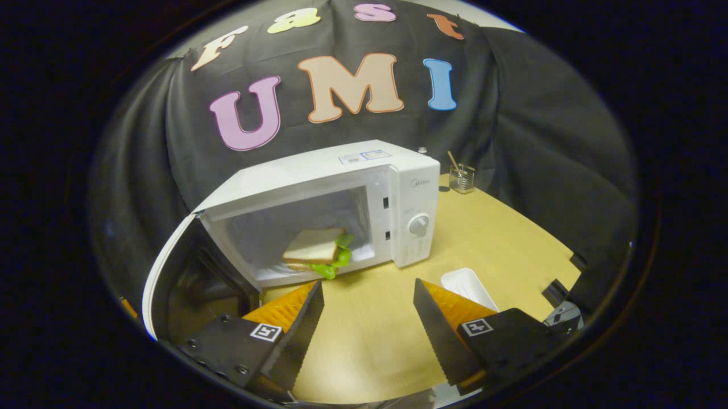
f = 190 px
distance the surface at (282, 311) and the surface at (379, 321)
Spell it out. Twenty-six centimetres.
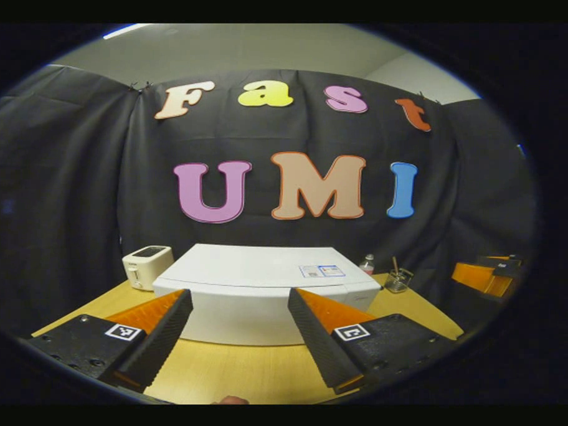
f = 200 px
distance the surface at (263, 241) and the surface at (390, 306)
Spell it out. Fifty-six centimetres.
